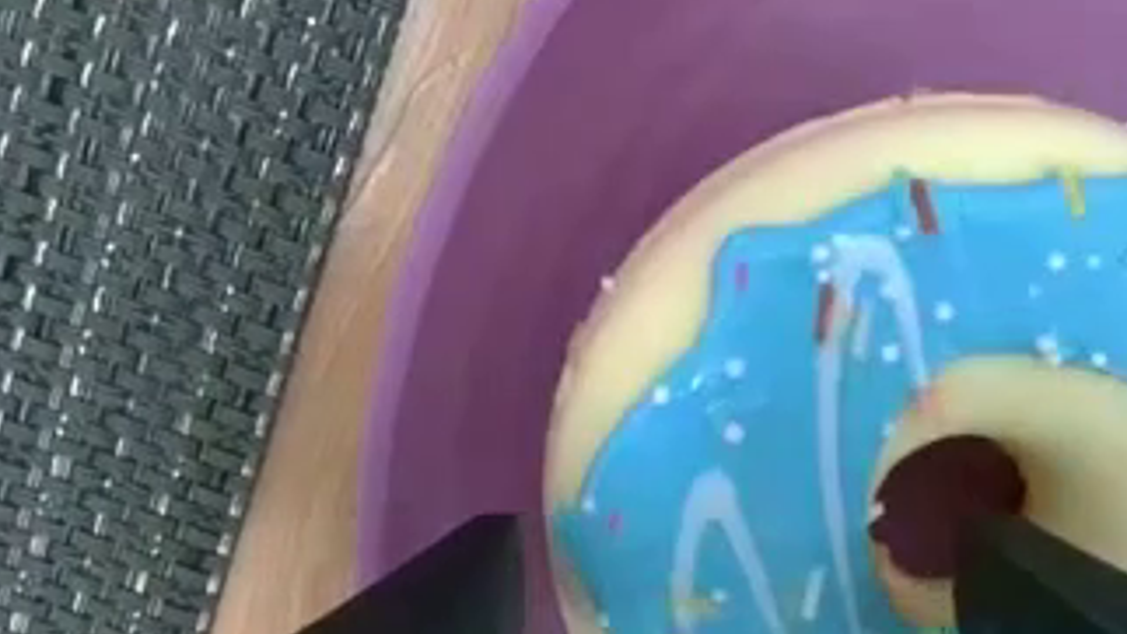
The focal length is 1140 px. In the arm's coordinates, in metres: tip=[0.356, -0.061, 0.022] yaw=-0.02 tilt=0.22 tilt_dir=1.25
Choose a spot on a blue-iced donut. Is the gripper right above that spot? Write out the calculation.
Blue-iced donut: pixel (971, 499)
Spot straight below the gripper: (750, 572)
Offset right in the picture ≈ 0.022 m
Offset up in the picture ≈ 0.007 m
Picture right, in the arm's axes = (cos(yaw), sin(yaw)) = (cos(-0.02), sin(-0.02)) = (1.000, -0.020)
Picture up, in the arm's axes = (-sin(yaw), cos(yaw)) = (0.020, 1.000)
Move = offset right · picture right + offset up · picture up = 0.022 · (1.000, -0.020) + 0.007 · (0.020, 1.000) = (0.022, 0.007) m
Target = tip + move = (0.356, -0.061) + (0.022, 0.007) = (0.378, -0.054) m
Distance to move = √(0.022² + 0.007²) = 0.023 m
Lined up (within 0.02 m)? 0.023 ≥ 0.02, so no
